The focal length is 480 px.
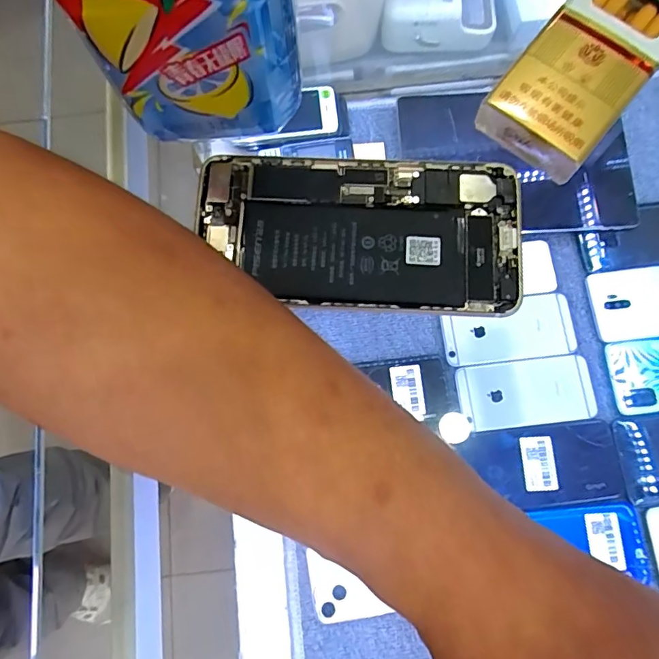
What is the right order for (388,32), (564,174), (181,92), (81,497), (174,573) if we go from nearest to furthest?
(181,92) < (564,174) < (388,32) < (81,497) < (174,573)

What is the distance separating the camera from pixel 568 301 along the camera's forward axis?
0.510 metres

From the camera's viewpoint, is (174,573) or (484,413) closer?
(484,413)

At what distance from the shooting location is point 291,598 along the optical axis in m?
0.452

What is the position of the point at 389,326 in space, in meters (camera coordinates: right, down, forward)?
(0.064, -0.003, 0.512)

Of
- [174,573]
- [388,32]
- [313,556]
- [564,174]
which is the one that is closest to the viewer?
[564,174]

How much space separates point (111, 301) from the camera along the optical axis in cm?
16.0

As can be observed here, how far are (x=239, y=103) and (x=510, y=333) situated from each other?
0.379 m

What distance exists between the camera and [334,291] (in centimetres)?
23.0

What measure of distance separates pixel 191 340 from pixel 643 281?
0.515 metres

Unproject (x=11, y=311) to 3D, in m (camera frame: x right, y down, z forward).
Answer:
(-0.103, -0.006, 0.156)

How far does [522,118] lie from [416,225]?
69 mm

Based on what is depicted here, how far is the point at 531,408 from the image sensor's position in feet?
1.582

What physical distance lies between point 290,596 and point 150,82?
17.14 inches

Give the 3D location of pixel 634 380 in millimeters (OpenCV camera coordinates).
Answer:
(308, 52, 488)

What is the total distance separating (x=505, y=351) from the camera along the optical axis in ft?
1.630

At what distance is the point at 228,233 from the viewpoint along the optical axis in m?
0.238

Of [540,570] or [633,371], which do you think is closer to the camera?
[540,570]

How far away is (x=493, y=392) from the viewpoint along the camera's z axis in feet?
1.597

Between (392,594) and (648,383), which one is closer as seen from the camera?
(392,594)

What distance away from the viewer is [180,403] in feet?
0.520

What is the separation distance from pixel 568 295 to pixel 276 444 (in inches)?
17.81

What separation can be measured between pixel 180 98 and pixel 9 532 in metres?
0.700
